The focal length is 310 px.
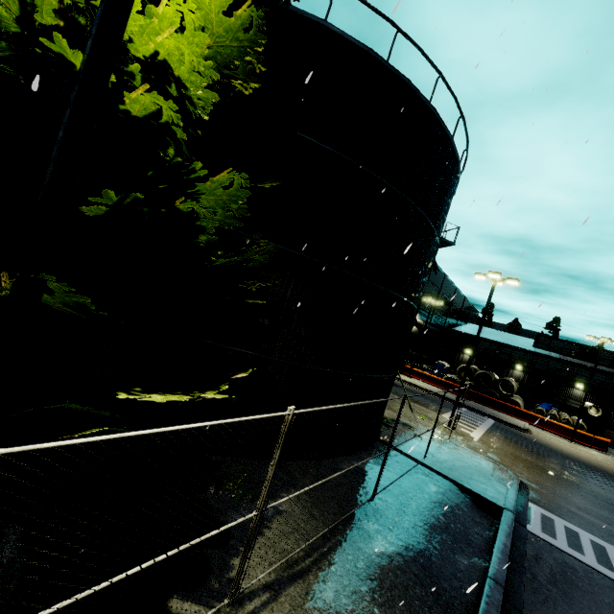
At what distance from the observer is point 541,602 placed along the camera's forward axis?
6.97m

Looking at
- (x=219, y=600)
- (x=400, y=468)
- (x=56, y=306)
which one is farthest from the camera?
(x=400, y=468)

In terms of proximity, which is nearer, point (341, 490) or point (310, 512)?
point (310, 512)

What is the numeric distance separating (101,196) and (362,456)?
1122 cm

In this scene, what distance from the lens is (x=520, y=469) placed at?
16094 mm

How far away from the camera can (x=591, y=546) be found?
10.3 m

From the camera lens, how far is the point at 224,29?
4176 mm

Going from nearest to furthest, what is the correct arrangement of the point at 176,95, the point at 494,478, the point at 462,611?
1. the point at 176,95
2. the point at 462,611
3. the point at 494,478

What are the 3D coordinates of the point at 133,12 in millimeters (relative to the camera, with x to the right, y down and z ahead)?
(-1841, -3126, 3264)

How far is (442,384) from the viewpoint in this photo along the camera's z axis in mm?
35781

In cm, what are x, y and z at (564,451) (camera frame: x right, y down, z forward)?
(2024, 1135, 2412)

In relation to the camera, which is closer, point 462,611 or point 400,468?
point 462,611

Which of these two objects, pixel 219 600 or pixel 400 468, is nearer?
pixel 219 600

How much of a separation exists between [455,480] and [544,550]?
9.51ft

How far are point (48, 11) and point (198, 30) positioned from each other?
1.75m

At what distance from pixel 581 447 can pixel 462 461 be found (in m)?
23.1

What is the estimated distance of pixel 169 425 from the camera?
5777 millimetres

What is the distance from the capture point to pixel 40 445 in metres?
2.33

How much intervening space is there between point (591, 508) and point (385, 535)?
1302cm

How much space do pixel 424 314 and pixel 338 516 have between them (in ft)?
126

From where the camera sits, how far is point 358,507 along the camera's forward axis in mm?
7984

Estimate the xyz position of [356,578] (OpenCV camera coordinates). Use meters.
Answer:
(0.95, 5.21, 5.91)

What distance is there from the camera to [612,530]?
39.9 feet
